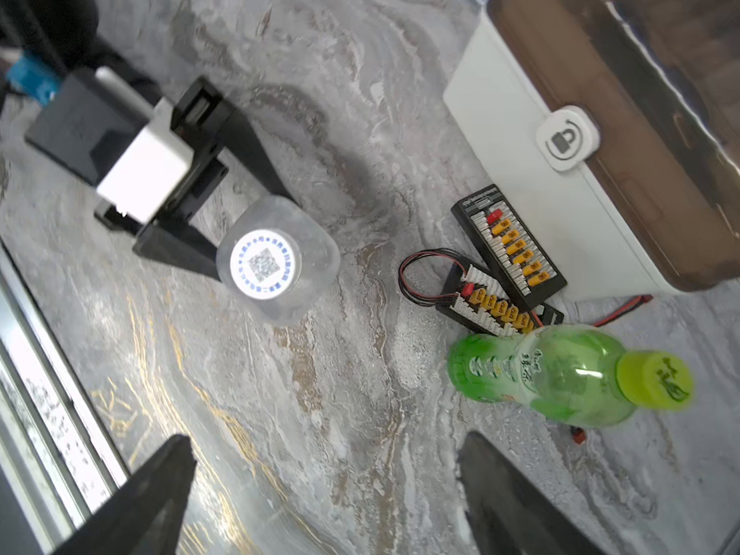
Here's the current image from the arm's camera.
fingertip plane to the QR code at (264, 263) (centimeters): 7.2
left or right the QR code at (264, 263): left
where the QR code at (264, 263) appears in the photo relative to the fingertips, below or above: above
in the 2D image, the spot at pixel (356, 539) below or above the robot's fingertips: below
